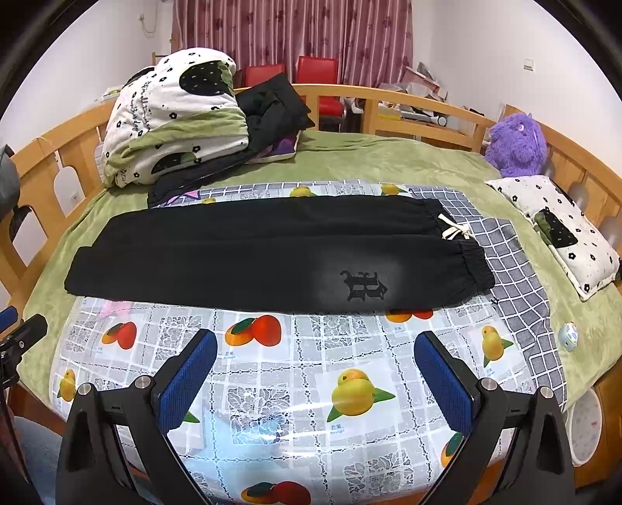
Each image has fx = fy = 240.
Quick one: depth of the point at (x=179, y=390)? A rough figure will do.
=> approximately 68 millimeters
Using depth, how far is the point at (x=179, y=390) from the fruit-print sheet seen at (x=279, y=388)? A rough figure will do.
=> approximately 230 millimeters
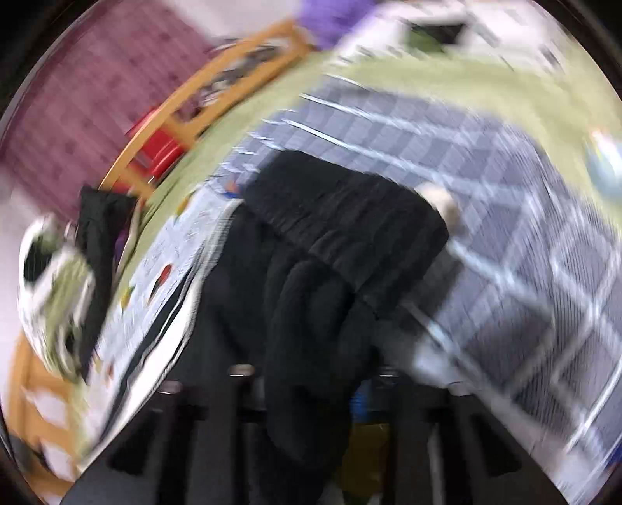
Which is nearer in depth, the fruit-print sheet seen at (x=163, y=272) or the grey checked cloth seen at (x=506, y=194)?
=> the grey checked cloth
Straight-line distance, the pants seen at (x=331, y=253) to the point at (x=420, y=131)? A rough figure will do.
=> approximately 147 millimeters
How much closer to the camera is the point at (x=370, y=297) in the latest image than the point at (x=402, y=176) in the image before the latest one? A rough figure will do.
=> 626 millimeters
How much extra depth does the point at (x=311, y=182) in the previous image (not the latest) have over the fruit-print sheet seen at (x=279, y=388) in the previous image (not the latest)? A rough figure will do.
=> approximately 375 millimeters
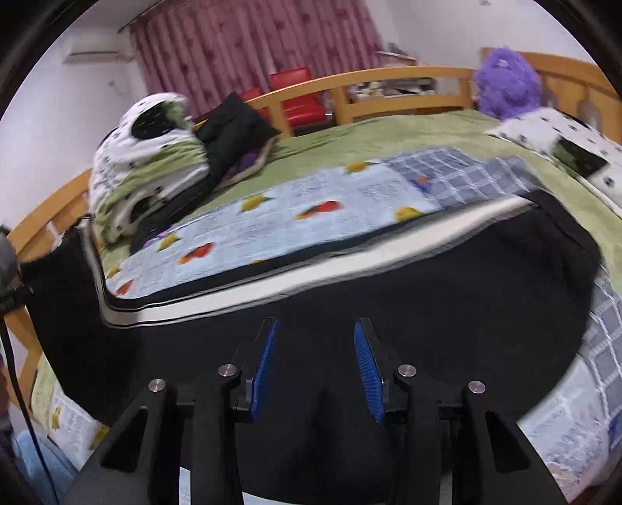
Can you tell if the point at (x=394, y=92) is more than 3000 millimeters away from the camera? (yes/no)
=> no
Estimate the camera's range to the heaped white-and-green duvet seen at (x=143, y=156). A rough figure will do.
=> approximately 538 millimeters
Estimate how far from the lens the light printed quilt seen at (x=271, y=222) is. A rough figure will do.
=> approximately 431 millimeters
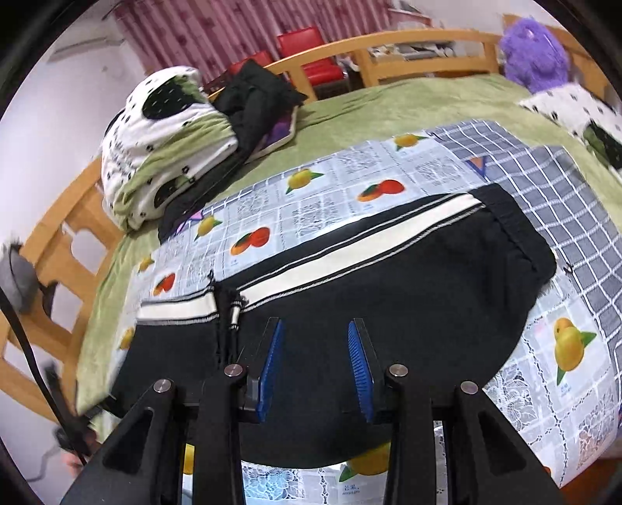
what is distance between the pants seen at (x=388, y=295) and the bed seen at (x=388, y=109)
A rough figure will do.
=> approximately 643 millimeters
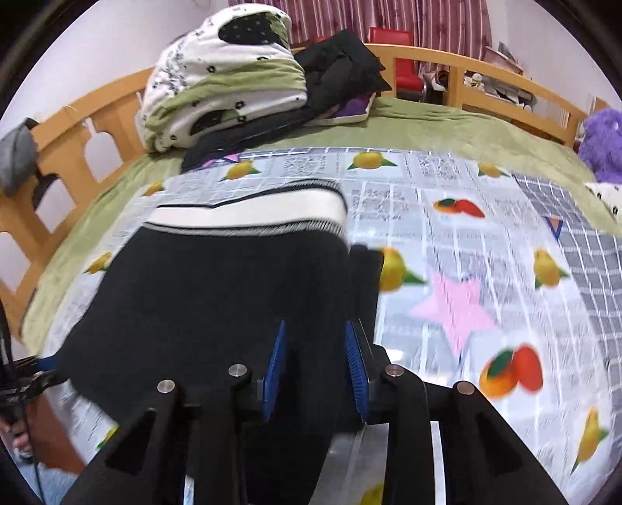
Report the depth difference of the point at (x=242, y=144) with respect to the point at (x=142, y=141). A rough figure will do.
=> approximately -119 millimeters
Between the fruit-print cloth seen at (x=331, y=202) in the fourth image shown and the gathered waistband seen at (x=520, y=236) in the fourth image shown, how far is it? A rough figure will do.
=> approximately 312 millimeters
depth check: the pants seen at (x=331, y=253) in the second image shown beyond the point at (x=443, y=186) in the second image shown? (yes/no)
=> no
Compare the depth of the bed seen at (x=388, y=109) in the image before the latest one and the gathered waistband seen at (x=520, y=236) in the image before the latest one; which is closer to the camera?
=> the gathered waistband
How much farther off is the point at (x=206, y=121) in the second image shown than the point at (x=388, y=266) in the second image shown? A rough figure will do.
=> approximately 675 millimeters
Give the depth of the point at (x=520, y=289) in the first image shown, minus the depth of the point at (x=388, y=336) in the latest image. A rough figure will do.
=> 177 millimeters
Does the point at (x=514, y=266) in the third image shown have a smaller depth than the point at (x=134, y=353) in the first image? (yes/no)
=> yes
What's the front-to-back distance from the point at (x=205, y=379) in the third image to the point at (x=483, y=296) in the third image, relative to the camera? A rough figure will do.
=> approximately 113 millimeters
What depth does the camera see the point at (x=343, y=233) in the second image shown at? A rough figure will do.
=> approximately 112 millimeters
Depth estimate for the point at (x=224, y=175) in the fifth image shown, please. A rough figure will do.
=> approximately 433 millimeters
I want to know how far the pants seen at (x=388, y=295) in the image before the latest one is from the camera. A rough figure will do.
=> approximately 252 millimeters
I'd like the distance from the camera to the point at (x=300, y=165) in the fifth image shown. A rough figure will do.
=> approximately 410 millimeters
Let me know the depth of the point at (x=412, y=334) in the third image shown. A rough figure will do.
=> approximately 185 millimeters
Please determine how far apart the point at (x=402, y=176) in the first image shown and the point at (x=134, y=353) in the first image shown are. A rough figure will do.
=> approximately 844 millimeters
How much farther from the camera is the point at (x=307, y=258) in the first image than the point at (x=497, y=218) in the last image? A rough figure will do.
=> 122 millimeters
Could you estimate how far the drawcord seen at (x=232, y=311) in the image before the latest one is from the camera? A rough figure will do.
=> approximately 300 millimeters
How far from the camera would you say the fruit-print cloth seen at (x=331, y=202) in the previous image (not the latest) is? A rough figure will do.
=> approximately 413 millimeters
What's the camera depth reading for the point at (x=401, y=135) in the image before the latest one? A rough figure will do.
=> approximately 493 millimeters
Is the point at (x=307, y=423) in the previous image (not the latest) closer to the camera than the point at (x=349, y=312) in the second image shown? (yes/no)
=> no
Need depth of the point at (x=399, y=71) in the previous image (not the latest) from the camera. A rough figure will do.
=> approximately 716 millimeters
